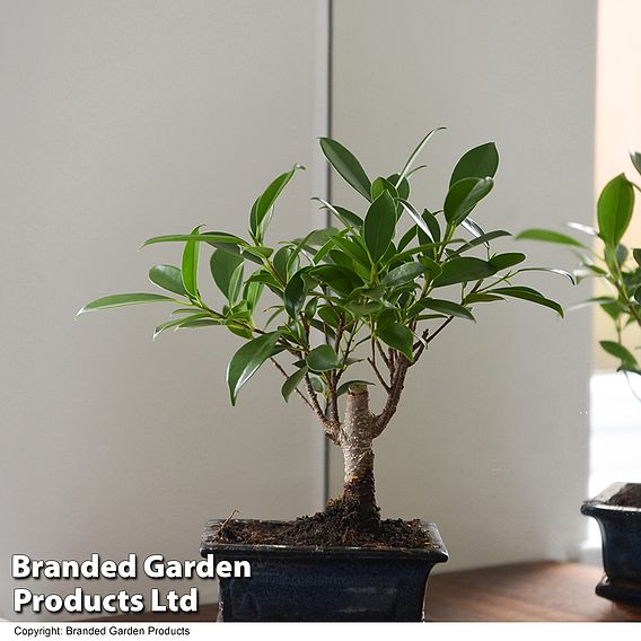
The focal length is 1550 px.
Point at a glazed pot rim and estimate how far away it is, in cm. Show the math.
Position in the image: (324, 551)
Edges: (202, 542), (446, 551)
Size in the image = √((446 − 202)² + (551 − 542)²) = 244 px
Physical size ≈ 14.9 cm
Distance = focal length × physical size / size in the image = 1550 × 14.9 / 244 = 94.7 cm
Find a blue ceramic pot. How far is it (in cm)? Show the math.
Position in the image: (325, 581)
Edges: (219, 581), (427, 579)
Size in the image = √((427 − 219)² + (581 − 579)²) = 208 px
Physical size ≈ 12.7 cm
Distance = focal length × physical size / size in the image = 1550 × 12.7 / 208 = 94.6 cm
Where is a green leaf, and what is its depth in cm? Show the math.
Position in the image: (200, 238)
Edges: (142, 244), (242, 238)
Size in the image = √((242 − 142)² + (244 − 238)²) = 100 px
Physical size ≈ 6.1 cm
Distance = focal length × physical size / size in the image = 1550 × 6.1 / 100 = 94.5 cm
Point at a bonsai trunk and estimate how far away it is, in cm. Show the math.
Position in the image: (359, 456)
Edges: (354, 385), (363, 526)
Size in the image = √((363 − 354)² + (526 − 385)²) = 141 px
Physical size ≈ 9.1 cm
Distance = focal length × physical size / size in the image = 1550 × 9.1 / 141 = 100.0 cm
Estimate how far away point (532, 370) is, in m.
1.086
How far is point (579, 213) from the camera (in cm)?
104.7
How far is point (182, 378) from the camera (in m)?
1.181
